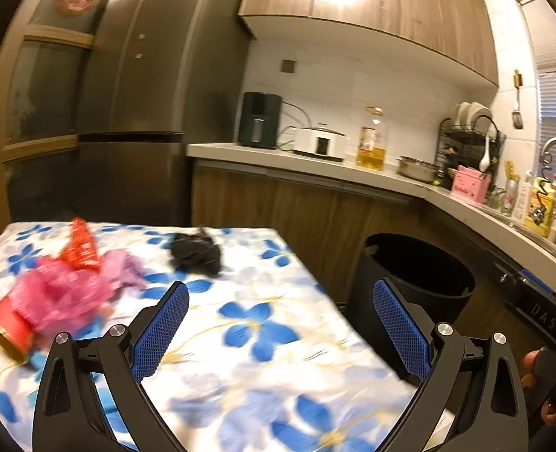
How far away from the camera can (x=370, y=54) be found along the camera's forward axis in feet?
3.369

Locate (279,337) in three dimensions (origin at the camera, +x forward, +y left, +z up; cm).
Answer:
(24.6, -0.1, -13.1)

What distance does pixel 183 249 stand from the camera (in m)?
0.315

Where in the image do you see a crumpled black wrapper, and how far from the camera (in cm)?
(197, 253), 31.8 cm

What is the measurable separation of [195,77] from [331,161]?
66.1 cm

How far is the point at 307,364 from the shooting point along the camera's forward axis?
0.695 ft

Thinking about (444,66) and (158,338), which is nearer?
(158,338)

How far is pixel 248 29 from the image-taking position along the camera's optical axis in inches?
38.26

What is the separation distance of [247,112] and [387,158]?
2.856ft

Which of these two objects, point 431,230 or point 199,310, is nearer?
point 199,310

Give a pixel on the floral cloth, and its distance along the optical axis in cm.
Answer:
(254, 360), 20.7 cm

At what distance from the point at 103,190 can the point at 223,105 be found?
0.749 meters

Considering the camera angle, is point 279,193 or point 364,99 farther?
point 364,99

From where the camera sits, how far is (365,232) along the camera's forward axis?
88.2cm

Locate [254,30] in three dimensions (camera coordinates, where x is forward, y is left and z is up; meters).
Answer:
(0.980, 0.147, 1.142)

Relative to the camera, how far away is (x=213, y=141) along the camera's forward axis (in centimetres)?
107.7

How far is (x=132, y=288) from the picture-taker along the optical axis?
0.257 meters

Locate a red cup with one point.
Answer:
(9, 328)

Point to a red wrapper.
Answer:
[81,243]

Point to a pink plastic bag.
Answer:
(66, 292)

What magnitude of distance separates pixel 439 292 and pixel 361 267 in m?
0.213

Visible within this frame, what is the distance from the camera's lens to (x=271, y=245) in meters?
0.489
